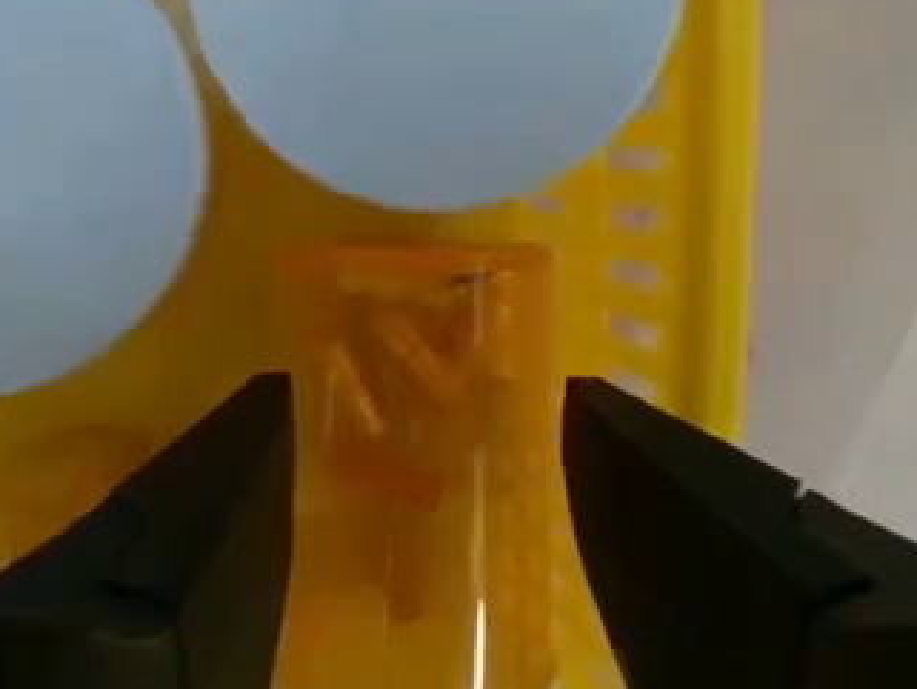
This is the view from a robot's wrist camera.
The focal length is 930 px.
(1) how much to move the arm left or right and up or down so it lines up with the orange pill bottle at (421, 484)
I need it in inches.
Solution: 0.1 to the left, 0.3 down
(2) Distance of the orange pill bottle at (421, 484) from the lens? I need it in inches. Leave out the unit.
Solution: 4.3
